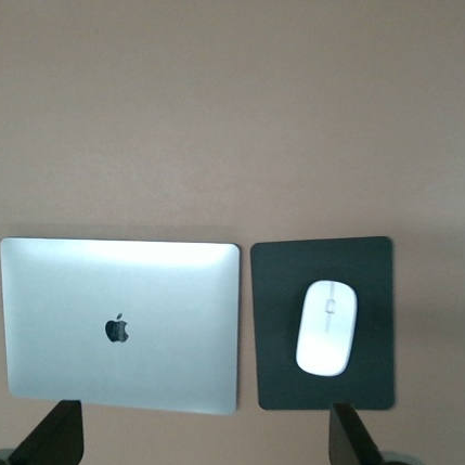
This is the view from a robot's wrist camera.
When sorting by increasing size, is it an error if the closed silver laptop comes earlier than the mouse?

yes

To photograph it on a seamless paper sweep, which of the closed silver laptop or the mouse would need the shorter sheet?

the mouse

A card covers exactly one half of the image, right or left. Which half must it be if the mouse is showing?

left

If the mouse is towed to the left on screen, is it being pulled toward the closed silver laptop?

yes

